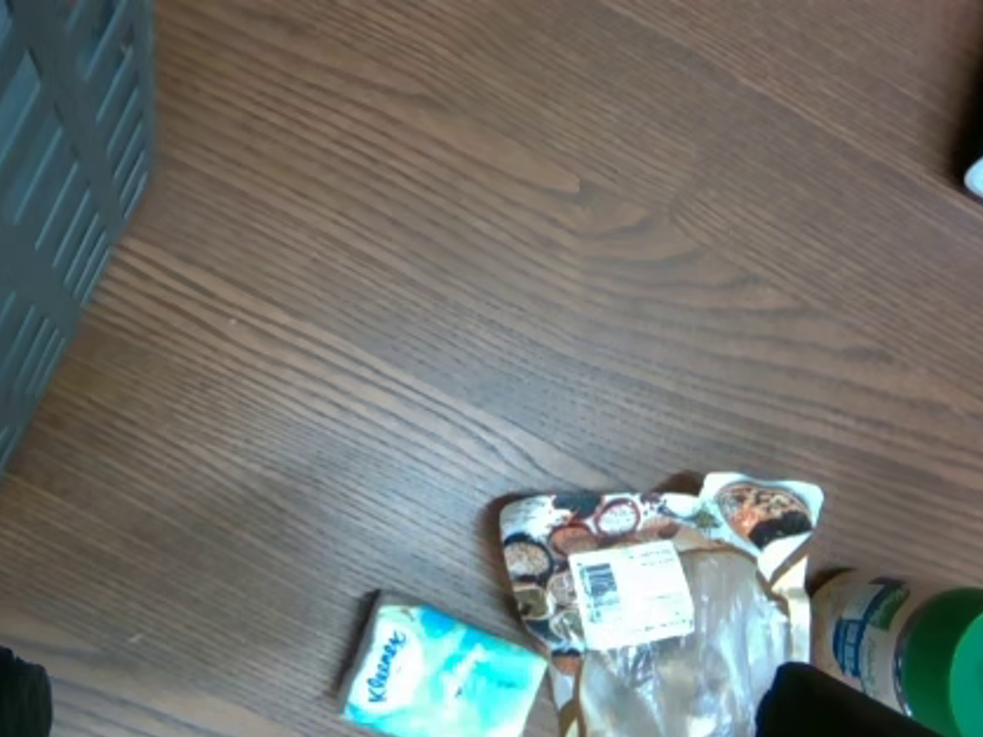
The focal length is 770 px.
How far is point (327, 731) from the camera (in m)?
0.330
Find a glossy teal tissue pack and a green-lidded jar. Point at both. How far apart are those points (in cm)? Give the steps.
Glossy teal tissue pack: at (442, 681), depth ≈ 30.9 cm
Green-lidded jar: at (967, 656), depth ≈ 28.8 cm
Gap across the image ≈ 20.1 cm
Depth gap = 30.9 - 28.8 = 2.1 cm
Total distance = sqrt(gap across the image^2 + depth gap^2) = sqrt(20.1^2 + 2.1^2) = 20.2 cm
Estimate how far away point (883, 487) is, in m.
0.384
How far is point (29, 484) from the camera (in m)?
0.316
